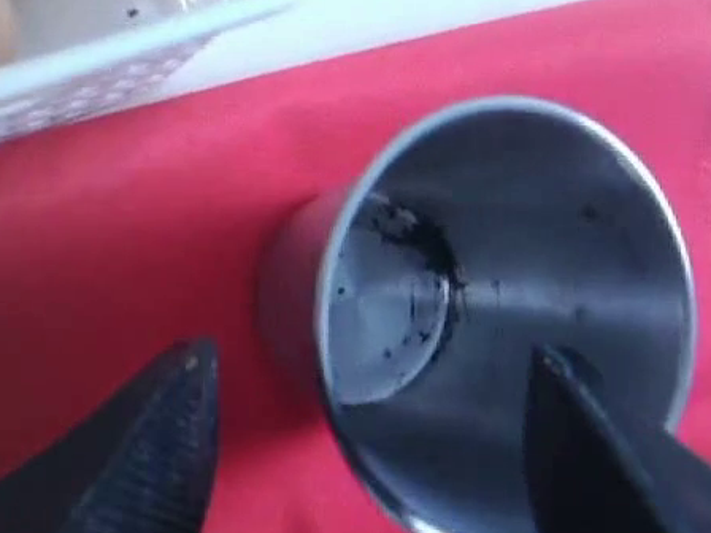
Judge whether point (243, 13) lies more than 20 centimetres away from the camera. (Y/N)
N.
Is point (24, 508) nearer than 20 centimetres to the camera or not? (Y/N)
Y.
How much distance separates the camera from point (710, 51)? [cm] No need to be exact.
Around 25 centimetres.
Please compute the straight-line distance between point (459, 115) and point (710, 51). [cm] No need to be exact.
Around 16 centimetres.
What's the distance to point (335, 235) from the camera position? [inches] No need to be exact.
Around 5 inches.
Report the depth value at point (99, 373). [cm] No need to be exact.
Around 19 centimetres.
